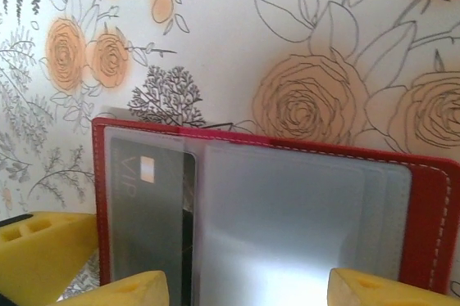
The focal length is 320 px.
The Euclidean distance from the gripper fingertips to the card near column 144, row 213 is seven centimetres.
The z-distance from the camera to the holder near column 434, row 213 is nine centimetres.
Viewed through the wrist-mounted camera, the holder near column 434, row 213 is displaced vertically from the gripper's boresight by two centimetres up.
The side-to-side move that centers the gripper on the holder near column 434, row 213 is five centimetres right.
